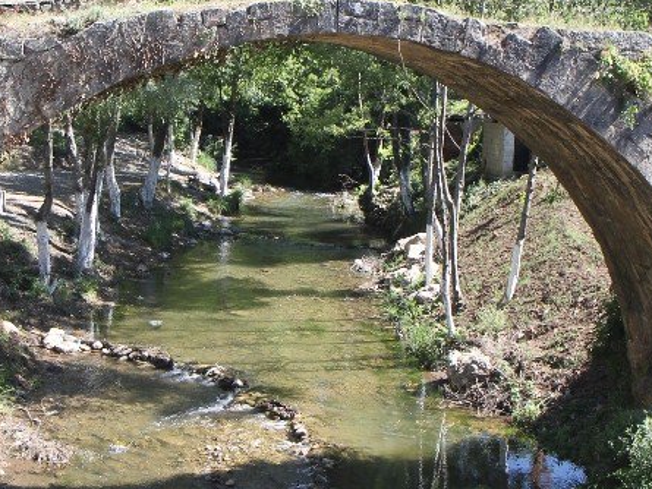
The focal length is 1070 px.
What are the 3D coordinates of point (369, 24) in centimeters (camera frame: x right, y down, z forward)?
(39, -198, 955)

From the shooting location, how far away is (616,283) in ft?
42.1

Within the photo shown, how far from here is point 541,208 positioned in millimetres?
22667

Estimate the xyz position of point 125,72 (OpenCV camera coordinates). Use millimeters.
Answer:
(-1692, -1451, 8869)

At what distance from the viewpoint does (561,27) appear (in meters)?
10.1

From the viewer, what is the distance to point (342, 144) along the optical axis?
3836 cm

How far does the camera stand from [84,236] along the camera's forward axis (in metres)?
21.1

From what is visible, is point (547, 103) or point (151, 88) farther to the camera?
point (151, 88)

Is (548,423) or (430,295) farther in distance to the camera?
(430,295)

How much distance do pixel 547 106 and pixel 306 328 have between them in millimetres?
9808

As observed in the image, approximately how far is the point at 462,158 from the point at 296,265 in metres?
6.83

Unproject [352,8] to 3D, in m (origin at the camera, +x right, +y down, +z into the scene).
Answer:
(0.23, -2.12, 9.51)

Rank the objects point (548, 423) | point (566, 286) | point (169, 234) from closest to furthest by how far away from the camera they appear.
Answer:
point (548, 423)
point (566, 286)
point (169, 234)

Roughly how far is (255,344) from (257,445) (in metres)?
5.07

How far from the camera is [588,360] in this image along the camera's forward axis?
47.2 ft

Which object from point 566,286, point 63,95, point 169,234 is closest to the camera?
point 63,95

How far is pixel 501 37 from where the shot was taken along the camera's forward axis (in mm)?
9846

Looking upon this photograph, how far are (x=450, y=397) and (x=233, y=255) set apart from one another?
12.1 m

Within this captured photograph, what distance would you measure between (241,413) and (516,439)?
365 cm

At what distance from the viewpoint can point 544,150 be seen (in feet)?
40.0

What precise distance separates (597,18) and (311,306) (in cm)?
774

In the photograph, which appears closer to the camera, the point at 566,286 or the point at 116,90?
the point at 116,90

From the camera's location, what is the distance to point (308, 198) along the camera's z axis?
40.2 m
